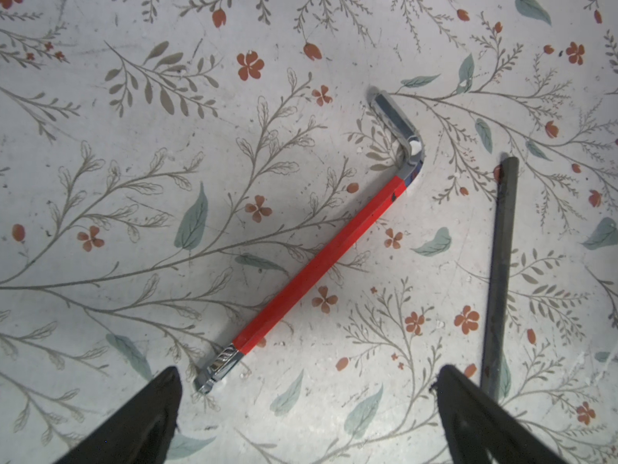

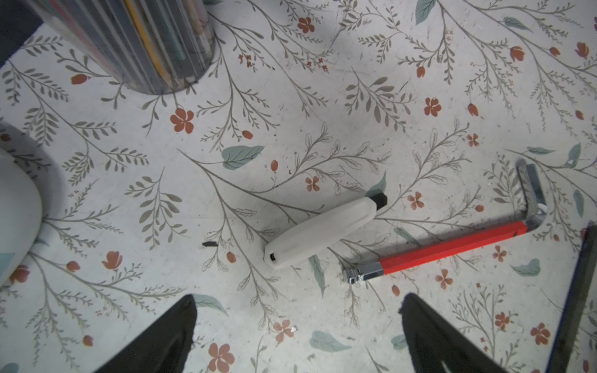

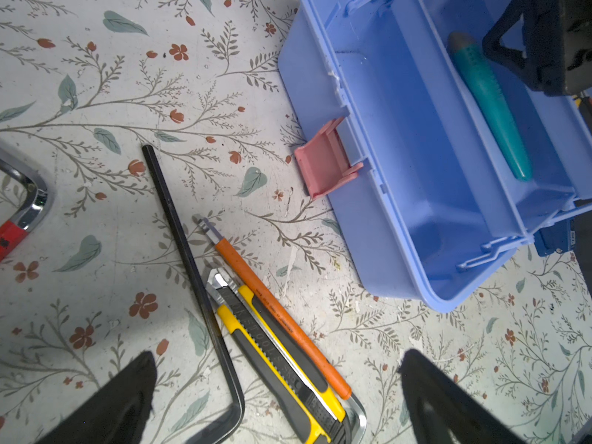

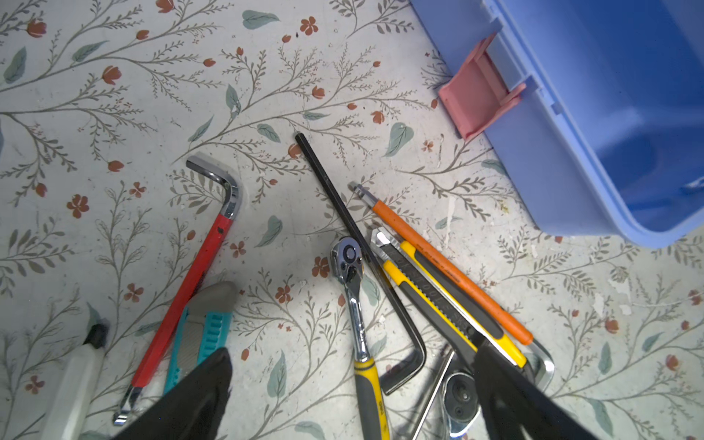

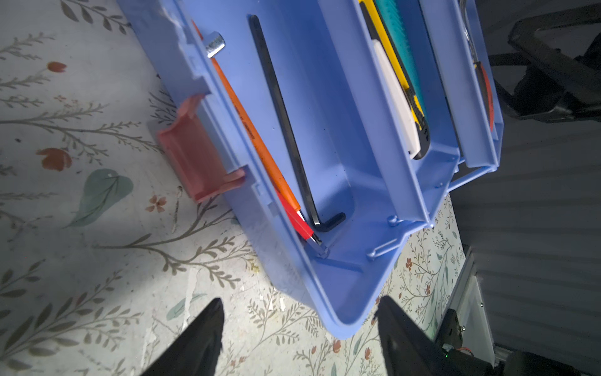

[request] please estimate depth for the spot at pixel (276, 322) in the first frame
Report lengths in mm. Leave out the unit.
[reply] 140
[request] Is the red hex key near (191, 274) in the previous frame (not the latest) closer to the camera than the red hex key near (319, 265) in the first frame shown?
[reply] No.
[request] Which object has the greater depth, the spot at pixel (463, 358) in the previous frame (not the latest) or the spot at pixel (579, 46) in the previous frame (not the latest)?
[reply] spot at pixel (579, 46) in the previous frame (not the latest)
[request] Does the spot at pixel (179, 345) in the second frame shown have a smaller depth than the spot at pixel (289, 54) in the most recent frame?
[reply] Yes.
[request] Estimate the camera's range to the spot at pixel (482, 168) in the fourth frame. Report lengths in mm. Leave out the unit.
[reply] 217
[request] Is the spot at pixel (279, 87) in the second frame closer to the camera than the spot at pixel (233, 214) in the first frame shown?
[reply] No.
